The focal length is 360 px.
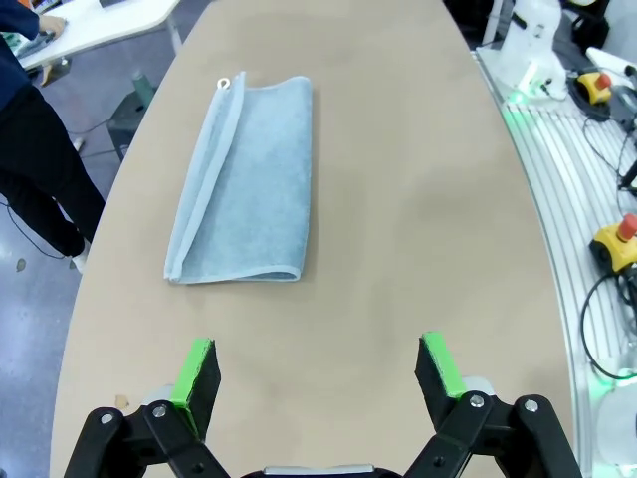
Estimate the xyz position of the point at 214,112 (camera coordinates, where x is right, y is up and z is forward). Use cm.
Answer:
(-16.3, 20.9, 52.8)

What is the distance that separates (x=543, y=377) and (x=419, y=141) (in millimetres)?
345

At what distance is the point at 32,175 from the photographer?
0.812m

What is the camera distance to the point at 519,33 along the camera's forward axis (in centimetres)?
63.5

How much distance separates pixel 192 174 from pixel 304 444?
0.362 m

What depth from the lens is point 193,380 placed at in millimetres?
108

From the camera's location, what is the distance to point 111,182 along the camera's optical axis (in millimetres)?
1626

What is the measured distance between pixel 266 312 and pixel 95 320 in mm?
216

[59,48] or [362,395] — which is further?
[59,48]

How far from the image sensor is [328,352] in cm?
35.1

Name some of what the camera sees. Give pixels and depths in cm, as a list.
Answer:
- emergency-stop button (619,242): 47.6 cm

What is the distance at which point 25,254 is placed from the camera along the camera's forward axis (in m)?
1.459

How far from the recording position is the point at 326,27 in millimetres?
648

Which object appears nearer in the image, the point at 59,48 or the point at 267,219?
the point at 267,219

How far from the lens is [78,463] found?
0.066m

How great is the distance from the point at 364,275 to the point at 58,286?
160.1 cm

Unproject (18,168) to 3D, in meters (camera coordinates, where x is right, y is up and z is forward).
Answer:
(-0.853, 0.217, 0.759)

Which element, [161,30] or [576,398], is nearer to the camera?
[576,398]
